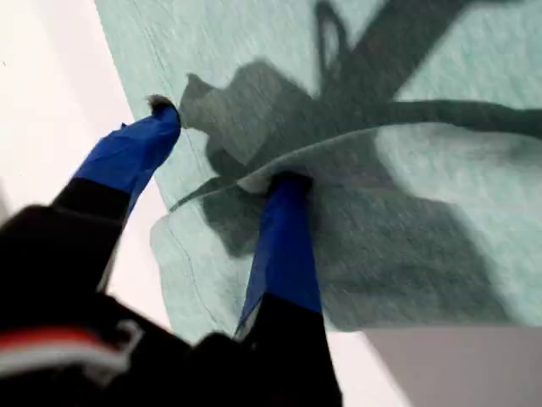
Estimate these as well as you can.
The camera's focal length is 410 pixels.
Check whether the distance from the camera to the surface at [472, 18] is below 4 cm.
No

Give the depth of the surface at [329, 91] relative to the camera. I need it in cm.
12.2 cm

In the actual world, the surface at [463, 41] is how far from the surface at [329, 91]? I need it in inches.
1.5 in

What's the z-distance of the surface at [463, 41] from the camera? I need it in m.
0.098 m

